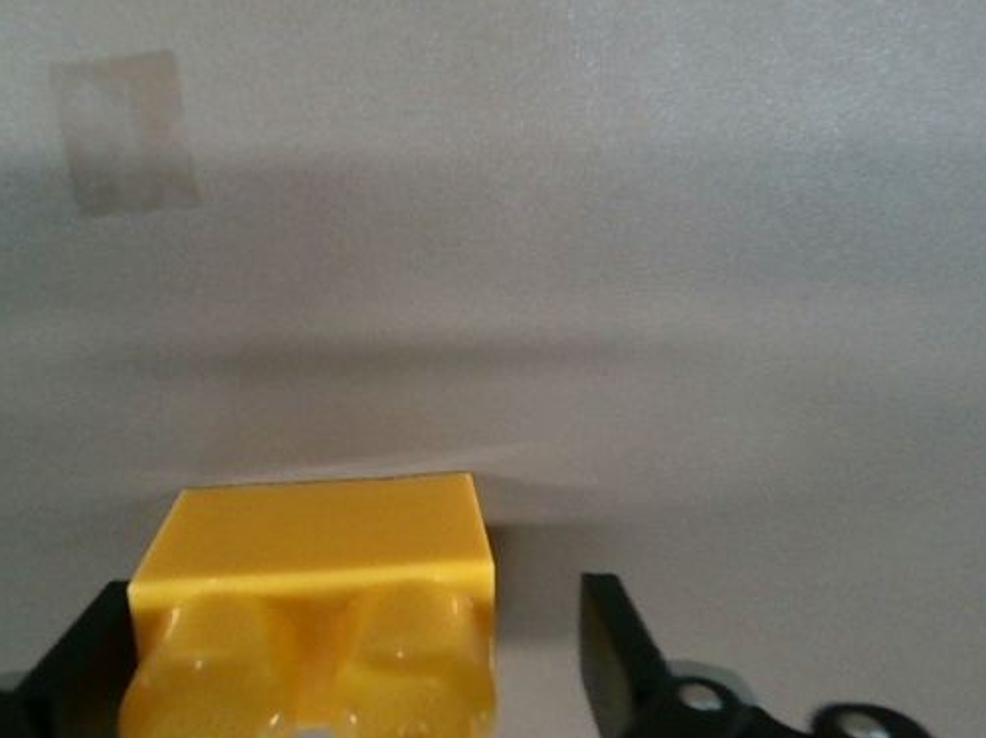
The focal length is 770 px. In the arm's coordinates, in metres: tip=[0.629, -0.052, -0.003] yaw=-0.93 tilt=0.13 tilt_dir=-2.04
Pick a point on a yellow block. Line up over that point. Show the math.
Yellow block: pixel (319, 602)
Spot straight below the gripper: (367, 595)
Gap right in the picture ≈ -0.008 m
Gap up in the picture ≈ 0.018 m
Picture right, in the arm's axes = (cos(yaw), sin(yaw)) = (cos(-0.93), sin(-0.93)) = (0.598, -0.802)
Picture up, in the arm's axes = (-sin(yaw), cos(yaw)) = (0.802, 0.598)
Move = gap right × picture right + gap up × picture up = -0.008 × (0.598, -0.802) + 0.018 × (0.802, 0.598) = (0.010, 0.017) m
New position = tip + move = (0.629, -0.052) + (0.010, 0.017) = (0.639, -0.035) m
Length of the move = √(0.010² + 0.017²) = 0.01972 m
Lined up before moving (within 0.02 m)? 0.01972 < 0.02, so yes
